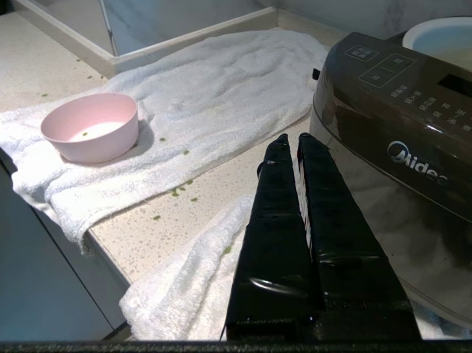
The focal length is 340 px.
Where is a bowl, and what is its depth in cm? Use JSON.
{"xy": [90, 126], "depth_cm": 49.4}
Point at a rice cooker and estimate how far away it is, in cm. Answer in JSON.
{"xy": [462, 117], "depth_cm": 20.5}
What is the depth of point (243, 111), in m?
0.536
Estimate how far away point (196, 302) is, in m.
0.301
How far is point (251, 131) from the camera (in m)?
0.498
